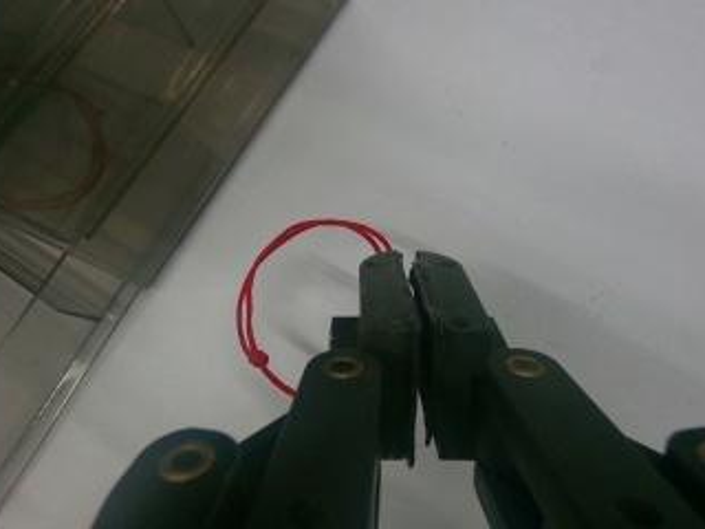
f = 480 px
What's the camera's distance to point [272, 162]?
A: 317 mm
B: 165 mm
B: 165 mm
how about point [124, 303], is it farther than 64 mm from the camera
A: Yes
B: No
A: Yes
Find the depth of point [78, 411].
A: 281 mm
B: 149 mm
B: 149 mm
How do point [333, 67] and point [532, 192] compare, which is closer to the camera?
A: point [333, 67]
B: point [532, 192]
B: point [532, 192]
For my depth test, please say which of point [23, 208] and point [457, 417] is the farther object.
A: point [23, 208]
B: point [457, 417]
A: point [23, 208]
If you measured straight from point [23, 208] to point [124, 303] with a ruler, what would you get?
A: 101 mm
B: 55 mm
B: 55 mm
